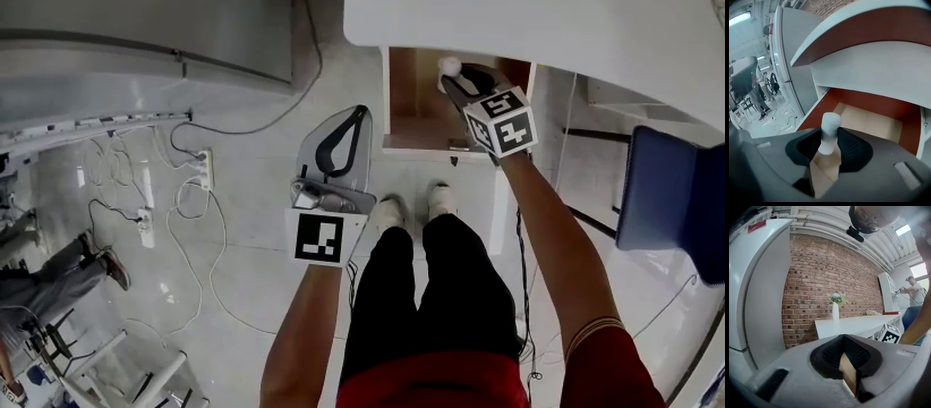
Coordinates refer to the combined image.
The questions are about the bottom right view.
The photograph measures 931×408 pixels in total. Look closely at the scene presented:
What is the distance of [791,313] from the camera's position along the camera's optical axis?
0.68m

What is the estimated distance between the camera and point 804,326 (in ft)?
2.33

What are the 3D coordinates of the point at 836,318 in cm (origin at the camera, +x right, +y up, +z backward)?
(7.1, -12.5, -65.2)

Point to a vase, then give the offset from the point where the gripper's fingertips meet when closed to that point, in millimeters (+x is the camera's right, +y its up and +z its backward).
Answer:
[835, 317], offset (30, -64, -546)

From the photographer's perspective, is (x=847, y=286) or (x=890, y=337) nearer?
(x=890, y=337)

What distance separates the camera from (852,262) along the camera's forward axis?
1103 mm

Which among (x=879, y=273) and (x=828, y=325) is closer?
(x=828, y=325)

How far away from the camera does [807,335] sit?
708 mm

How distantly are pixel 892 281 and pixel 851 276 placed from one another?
5.853 feet

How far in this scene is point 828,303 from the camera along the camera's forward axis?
83.8 cm

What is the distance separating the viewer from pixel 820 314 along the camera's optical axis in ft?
2.59

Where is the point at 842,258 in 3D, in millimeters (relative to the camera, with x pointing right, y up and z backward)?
(223, 1026, -1023)

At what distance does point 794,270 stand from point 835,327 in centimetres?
92.5

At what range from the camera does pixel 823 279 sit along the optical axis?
0.85 m

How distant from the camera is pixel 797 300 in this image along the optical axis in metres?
0.72

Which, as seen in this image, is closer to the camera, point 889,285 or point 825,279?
point 825,279

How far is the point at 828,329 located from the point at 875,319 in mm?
465

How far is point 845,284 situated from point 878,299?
3.493 ft
